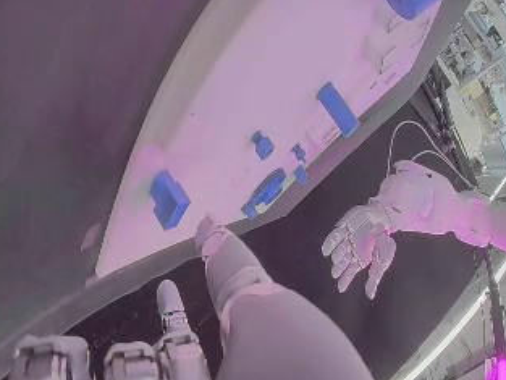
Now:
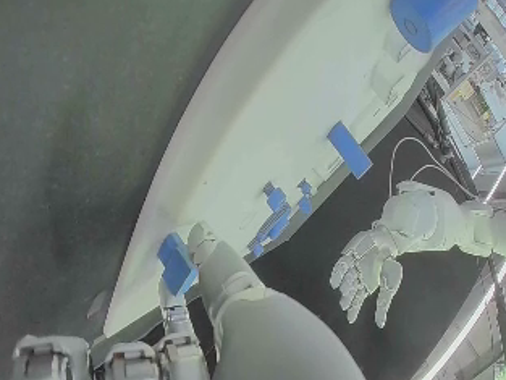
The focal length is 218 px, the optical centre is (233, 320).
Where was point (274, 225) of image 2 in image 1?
[267, 189]
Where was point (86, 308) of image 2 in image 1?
[79, 240]
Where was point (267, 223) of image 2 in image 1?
[261, 186]
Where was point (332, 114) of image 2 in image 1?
[321, 74]
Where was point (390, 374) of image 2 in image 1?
[383, 360]
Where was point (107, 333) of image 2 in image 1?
[100, 274]
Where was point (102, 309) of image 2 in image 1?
[96, 244]
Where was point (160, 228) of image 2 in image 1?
[152, 164]
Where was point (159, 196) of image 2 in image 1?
[151, 130]
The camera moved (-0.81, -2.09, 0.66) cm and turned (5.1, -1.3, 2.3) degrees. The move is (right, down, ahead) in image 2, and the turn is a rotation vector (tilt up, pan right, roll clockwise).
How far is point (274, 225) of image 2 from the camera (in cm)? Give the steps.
In image 1: (267, 189)
Lens distortion: too large to triangulate
Depth by eye ≈ 28.2 cm
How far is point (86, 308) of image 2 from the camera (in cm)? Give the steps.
In image 1: (79, 240)
Lens distortion: too large to triangulate
Depth by eye ≈ 11.8 cm
